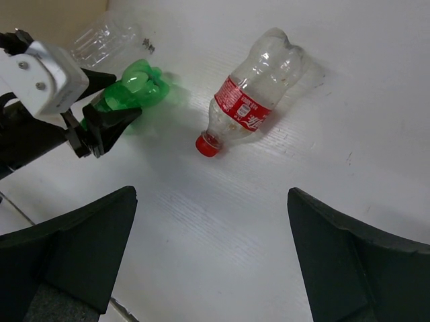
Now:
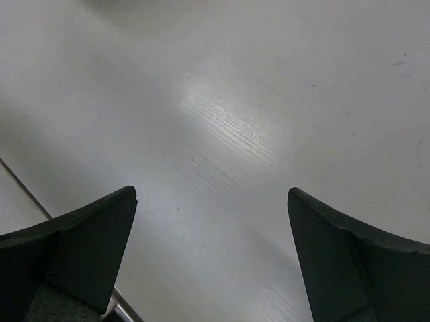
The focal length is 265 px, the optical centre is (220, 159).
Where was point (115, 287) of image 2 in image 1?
[132, 313]
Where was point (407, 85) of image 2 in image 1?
[330, 103]
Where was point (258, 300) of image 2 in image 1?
[242, 310]
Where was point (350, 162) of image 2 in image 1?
[294, 180]
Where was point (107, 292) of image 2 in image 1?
on the gripper
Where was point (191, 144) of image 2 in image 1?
[167, 185]
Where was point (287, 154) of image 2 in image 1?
[243, 181]
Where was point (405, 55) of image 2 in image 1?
[323, 76]
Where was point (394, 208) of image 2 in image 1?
hidden
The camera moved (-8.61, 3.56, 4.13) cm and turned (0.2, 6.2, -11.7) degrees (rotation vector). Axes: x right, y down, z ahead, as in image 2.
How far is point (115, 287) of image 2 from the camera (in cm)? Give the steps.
Same point in image 1: (132, 313)
Lens distortion: small
Without the rotation = (132, 313) rotated by (-0.2, -6.2, 11.7) degrees = (67, 297)
Parallax in x = 67 - 115 = -48 px
Pixels from centre = 67 - 220 = -153 px
Depth = (focal length × move right - pixels from centre × move ahead) / parallax = (265 × (-8.61) - (-153) × 4.13) / (-48) = (-2281.65 - (-631.89)) / (-48) = -1649.76 / (-48) = 34.4 cm
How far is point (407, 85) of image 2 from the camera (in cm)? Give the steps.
Same point in image 1: (330, 103)
Lens distortion: small
Without the rotation = (330, 103) rotated by (-0.2, -6.2, 11.7) degrees = (306, 126)
Parallax in x = 306 - 407 = -101 px
Pixels from centre = 306 - 220 = 86 px
Depth = (focal length × move right - pixels from centre × move ahead) / parallax = (265 × (-8.61) - 86 × 4.13) / (-101) = (-2281.65 - 355.18) / (-101) = -2636.83 / (-101) = 26.1 cm
